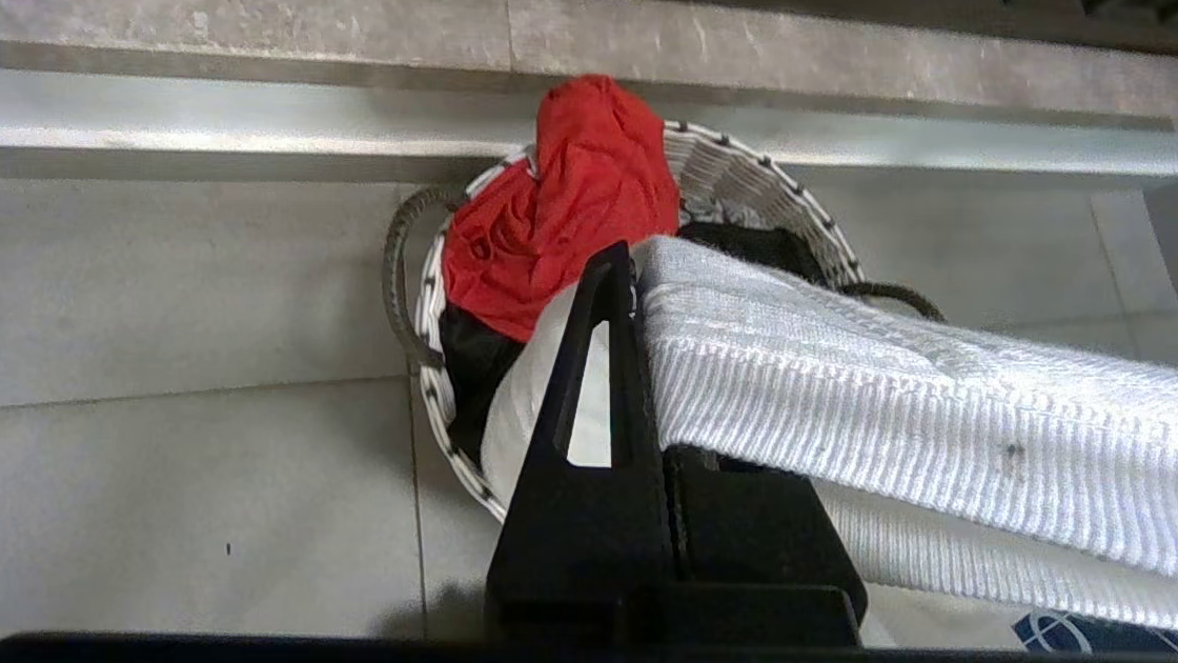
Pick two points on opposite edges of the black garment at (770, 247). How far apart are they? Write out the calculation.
Real span ≈ 11.6 cm
Endpoints: (692, 222), (817, 262)
Span in the image = √((817 - 692)² + (262 - 222)²) = 131 px
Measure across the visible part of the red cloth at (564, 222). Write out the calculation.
Real span ≈ 21.3 cm
Endpoints: (486, 324), (650, 111)
Span in the image = √((650 - 486)² + (324 - 111)²) = 269 px
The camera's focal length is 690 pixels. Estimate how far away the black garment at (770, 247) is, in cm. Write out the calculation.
Depth = focal length × real span / span in the image = 690 × 11.6 / 131 = 61.1 cm
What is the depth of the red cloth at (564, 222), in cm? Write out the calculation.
Depth = focal length × real span / span in the image = 690 × 21.3 / 269 = 54.6 cm
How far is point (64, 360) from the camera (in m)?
0.668
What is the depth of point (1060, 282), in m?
1.106
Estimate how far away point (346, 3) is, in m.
0.590
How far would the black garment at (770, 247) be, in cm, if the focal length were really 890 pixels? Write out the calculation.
Depth = focal length × real span / span in the image = 890 × 11.6 / 131 = 78.8 cm
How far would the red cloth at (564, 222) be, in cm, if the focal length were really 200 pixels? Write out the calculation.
Depth = focal length × real span / span in the image = 200 × 21.3 / 269 = 15.8 cm
